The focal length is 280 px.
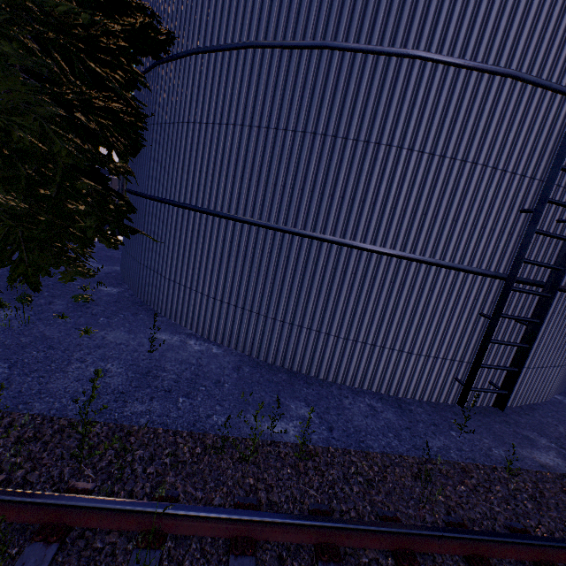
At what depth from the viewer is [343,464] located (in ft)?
12.2

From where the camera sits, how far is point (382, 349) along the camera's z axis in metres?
5.58

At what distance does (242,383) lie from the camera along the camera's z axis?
5.12m

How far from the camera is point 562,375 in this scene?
710 cm

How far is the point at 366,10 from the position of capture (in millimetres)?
4516

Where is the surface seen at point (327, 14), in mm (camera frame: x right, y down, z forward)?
(735, -4416, 4656)

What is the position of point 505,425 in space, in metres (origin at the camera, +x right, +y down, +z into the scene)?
(4.37, 2.81, 5.57)

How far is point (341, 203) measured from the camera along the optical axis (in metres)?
5.12

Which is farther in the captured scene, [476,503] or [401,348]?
[401,348]

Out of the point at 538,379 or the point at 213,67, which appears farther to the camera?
the point at 538,379

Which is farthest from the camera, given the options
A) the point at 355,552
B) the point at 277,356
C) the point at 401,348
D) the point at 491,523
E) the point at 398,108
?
the point at 277,356

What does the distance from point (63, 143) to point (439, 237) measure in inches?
306

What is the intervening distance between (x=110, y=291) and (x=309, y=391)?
627 cm

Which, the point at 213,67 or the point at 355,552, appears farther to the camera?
the point at 213,67

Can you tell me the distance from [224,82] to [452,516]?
7632mm

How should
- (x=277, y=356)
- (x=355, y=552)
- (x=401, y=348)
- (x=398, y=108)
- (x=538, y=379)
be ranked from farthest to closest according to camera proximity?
(x=538, y=379) > (x=277, y=356) > (x=401, y=348) > (x=398, y=108) > (x=355, y=552)

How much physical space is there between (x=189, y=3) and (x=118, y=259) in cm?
874

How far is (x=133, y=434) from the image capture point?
3510 millimetres

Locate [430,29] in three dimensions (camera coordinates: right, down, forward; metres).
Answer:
(2.29, -3.93, 4.39)

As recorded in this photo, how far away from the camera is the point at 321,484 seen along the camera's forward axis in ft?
10.8

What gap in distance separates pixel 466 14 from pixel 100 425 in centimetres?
783

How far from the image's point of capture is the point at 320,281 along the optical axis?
5465mm

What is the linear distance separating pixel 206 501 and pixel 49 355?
152 inches
